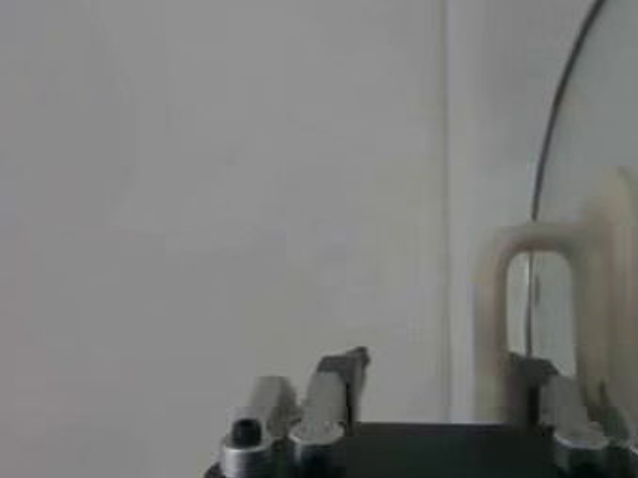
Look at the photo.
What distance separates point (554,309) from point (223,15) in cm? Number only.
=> 39.0
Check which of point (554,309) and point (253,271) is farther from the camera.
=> point (253,271)
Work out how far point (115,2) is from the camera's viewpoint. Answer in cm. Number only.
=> 54.9
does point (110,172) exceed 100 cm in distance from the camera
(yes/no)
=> No.
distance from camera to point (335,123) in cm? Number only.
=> 54.7
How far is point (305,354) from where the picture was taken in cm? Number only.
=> 55.6
